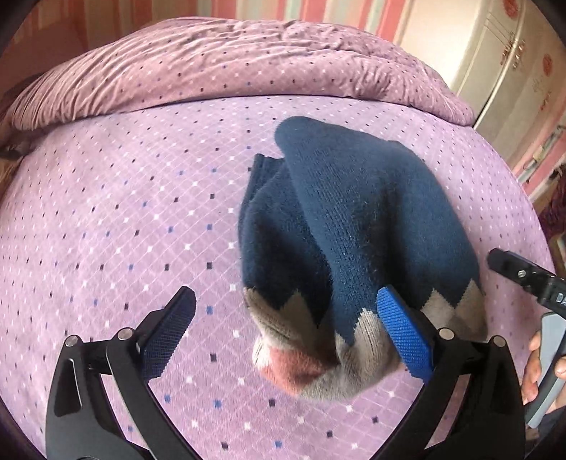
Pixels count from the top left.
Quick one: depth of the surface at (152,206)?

27.2 cm.

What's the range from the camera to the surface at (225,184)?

30.0 cm.

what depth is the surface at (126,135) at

35.0 cm.

